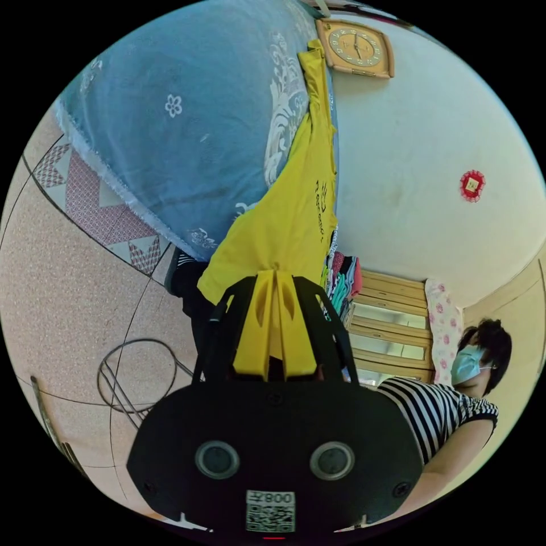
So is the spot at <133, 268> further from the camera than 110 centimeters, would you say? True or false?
False
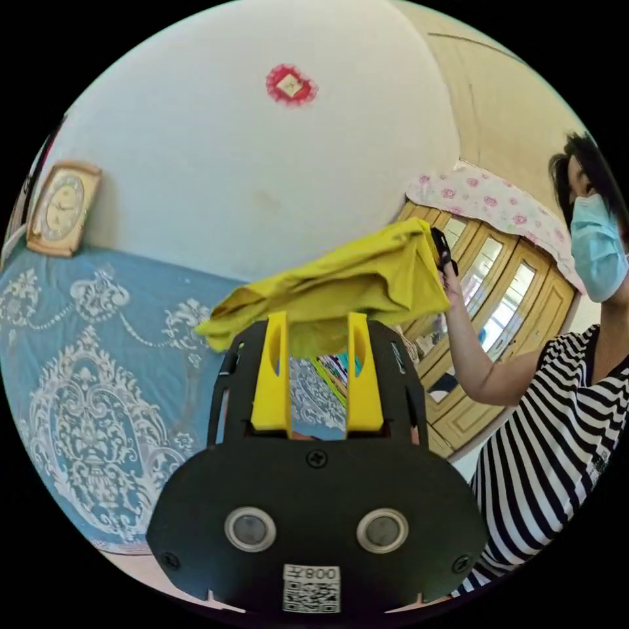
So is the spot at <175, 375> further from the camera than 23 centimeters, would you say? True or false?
True
